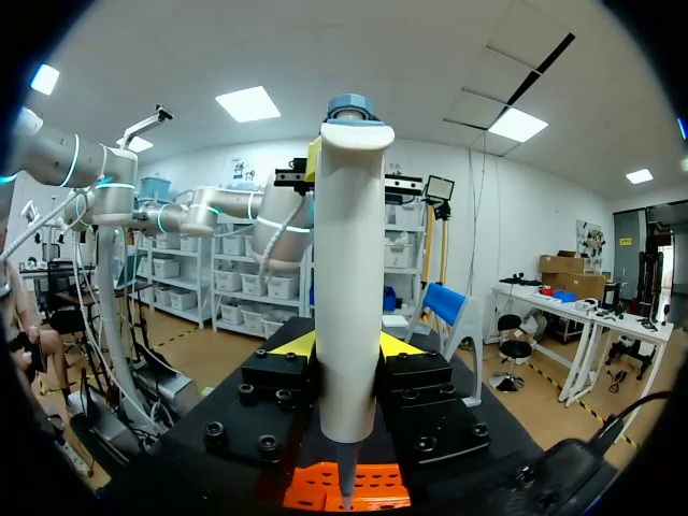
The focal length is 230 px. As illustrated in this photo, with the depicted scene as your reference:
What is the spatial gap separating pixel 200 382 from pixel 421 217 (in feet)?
8.323

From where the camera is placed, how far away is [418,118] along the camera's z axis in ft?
7.163

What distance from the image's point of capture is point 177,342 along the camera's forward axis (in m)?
1.802

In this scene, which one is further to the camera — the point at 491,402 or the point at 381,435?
the point at 491,402

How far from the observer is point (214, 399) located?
1.190ft

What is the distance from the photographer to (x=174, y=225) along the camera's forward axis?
2.235 ft

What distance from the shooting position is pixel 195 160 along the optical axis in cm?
293.5

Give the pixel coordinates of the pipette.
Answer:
(349, 269)

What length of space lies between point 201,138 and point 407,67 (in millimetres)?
2950

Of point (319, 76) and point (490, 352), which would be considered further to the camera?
point (490, 352)

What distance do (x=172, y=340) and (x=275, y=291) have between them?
4.576 feet

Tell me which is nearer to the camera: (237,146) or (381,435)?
(381,435)

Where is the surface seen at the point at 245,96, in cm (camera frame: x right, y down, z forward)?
(-106.1, -159.4, 175.4)

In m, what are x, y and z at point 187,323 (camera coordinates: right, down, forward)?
(-2.167, 0.966, 2.375)

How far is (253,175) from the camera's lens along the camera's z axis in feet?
9.370

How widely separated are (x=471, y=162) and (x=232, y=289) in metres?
3.475

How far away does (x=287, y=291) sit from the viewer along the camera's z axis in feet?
7.468

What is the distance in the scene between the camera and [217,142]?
9.144 feet
